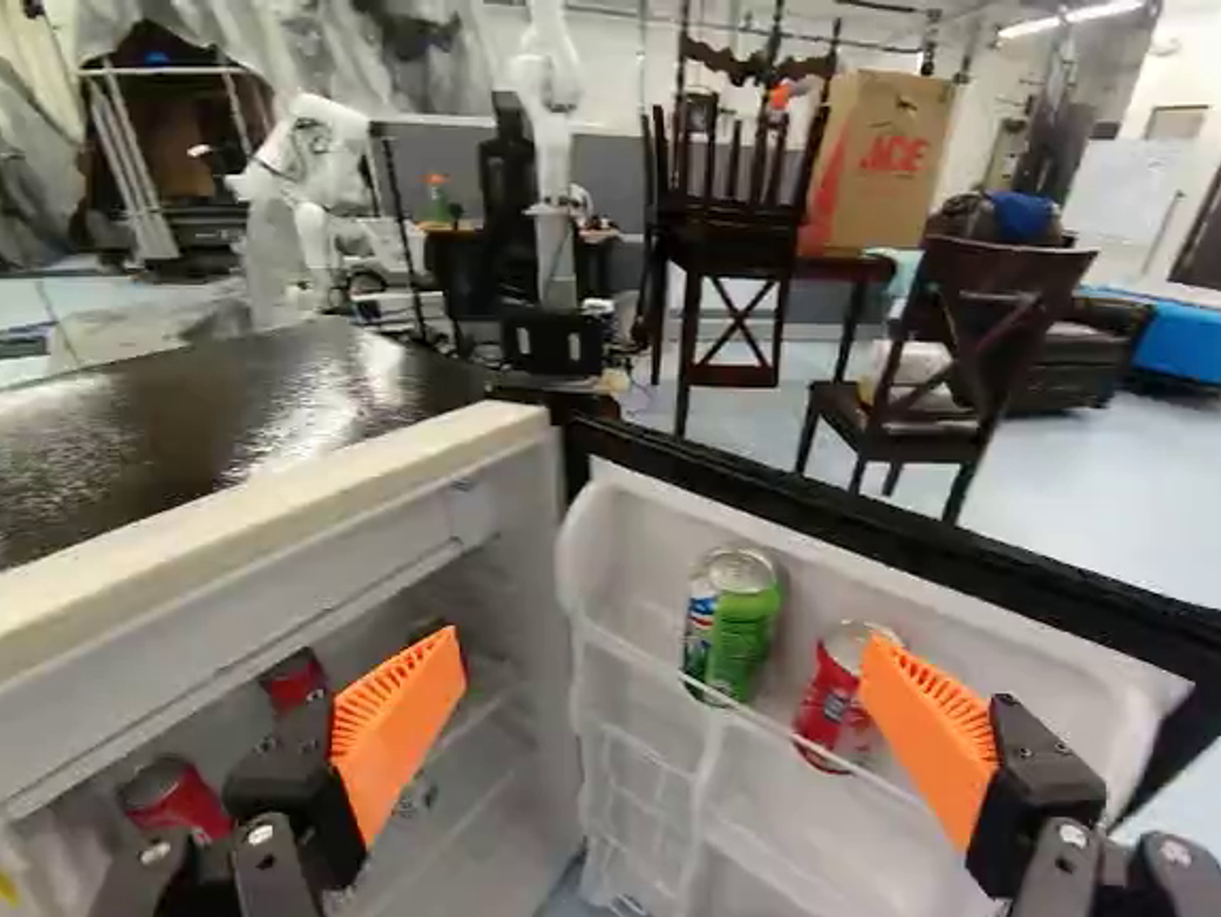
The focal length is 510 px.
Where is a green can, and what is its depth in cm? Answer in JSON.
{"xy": [734, 584], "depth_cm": 33.9}
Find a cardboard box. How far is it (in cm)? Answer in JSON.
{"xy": [875, 171], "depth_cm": 211.7}
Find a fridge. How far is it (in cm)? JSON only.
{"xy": [534, 532], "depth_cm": 51.3}
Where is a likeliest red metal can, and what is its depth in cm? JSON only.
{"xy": [166, 796], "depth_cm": 43.1}
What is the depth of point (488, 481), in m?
0.510
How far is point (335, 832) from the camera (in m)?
0.111
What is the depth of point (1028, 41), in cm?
429.2
